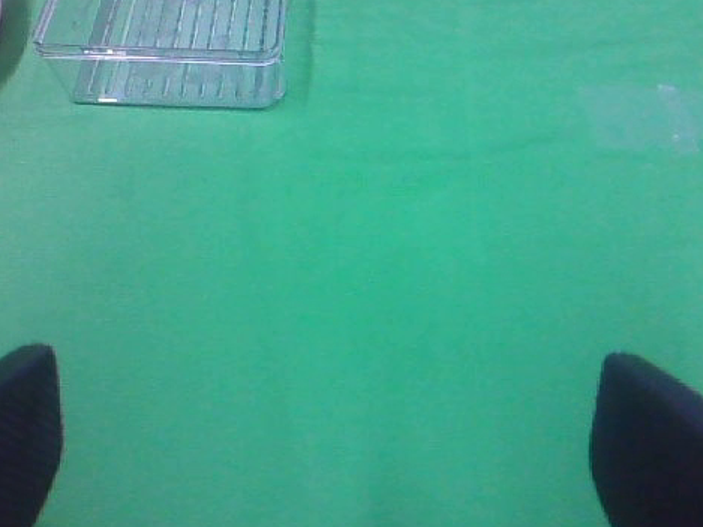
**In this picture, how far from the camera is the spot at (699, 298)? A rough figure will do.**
I'd say 37 cm.

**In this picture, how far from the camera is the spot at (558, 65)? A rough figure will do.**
I'd say 44 cm.

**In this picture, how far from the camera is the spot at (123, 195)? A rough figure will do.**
I'd say 39 cm.

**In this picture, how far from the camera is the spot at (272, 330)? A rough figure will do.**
I'd say 35 cm.

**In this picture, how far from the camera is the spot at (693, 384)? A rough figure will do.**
I'd say 35 cm.

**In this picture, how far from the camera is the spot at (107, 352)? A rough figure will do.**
I'd say 35 cm.

